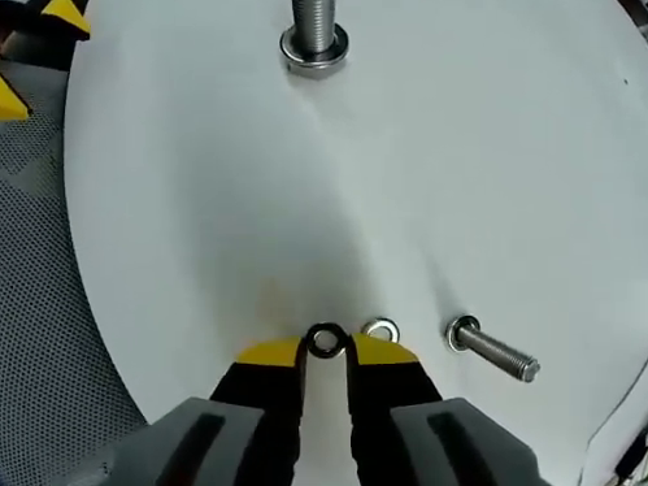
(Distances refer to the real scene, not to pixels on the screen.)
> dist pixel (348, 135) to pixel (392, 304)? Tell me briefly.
Straight-line distance, pixel (348, 135) to pixel (392, 304): 87 mm.
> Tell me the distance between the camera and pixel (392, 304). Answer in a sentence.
Seen from the camera, pixel (392, 304) lies at a depth of 129 mm.
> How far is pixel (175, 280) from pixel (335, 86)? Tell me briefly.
Straight-line distance, pixel (175, 280) to pixel (335, 86): 135 mm.
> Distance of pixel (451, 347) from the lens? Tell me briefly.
Pixel (451, 347) lies at roughly 126 mm from the camera.
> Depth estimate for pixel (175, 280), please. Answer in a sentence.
From the viewpoint of this photo, pixel (175, 280) is 130 mm away.
